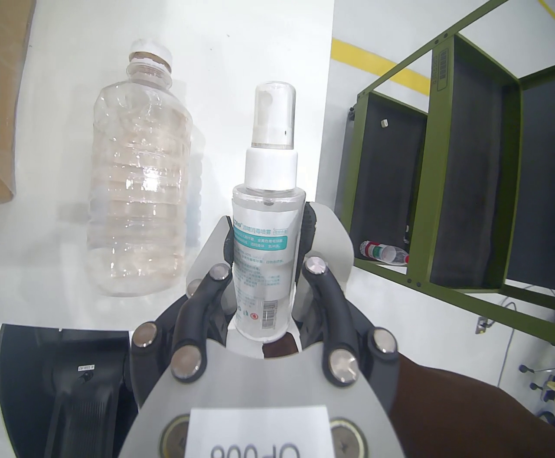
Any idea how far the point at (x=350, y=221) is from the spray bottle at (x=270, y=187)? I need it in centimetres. I'd say 74.6 cm.
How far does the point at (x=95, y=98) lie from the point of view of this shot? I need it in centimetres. Approximately 17.2 cm.
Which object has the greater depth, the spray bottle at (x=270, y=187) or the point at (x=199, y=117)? Farther: the point at (x=199, y=117)
